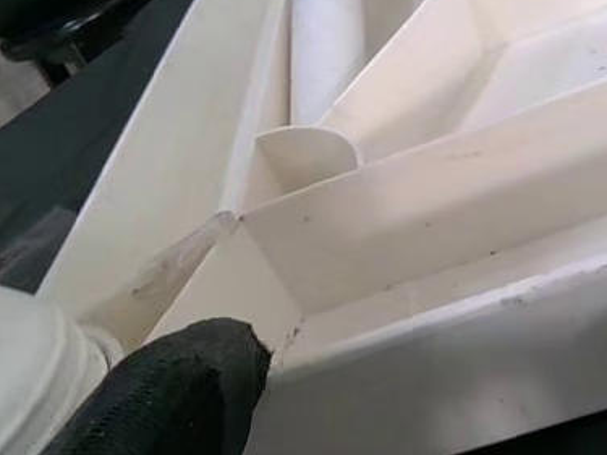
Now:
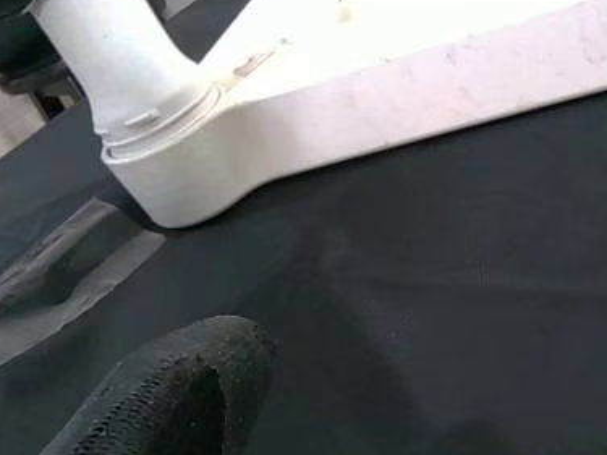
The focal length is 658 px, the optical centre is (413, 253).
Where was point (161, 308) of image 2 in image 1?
hidden
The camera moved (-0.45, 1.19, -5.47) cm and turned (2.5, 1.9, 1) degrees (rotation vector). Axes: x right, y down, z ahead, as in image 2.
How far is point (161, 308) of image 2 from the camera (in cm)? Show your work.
In image 1: hidden, so can't triangulate
Depth by eye ≈ 24.1 cm
